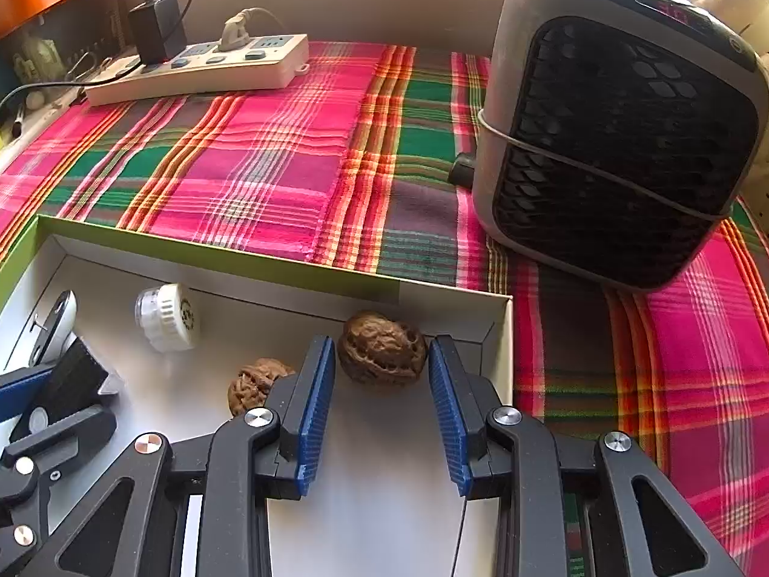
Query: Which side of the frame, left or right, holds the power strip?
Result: left
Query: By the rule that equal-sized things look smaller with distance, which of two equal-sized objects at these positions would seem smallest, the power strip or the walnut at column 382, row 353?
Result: the power strip
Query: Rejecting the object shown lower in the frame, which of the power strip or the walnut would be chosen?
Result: the power strip
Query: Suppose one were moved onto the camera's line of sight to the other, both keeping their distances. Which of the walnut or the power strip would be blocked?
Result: the power strip
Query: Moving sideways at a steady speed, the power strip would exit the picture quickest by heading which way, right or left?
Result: left
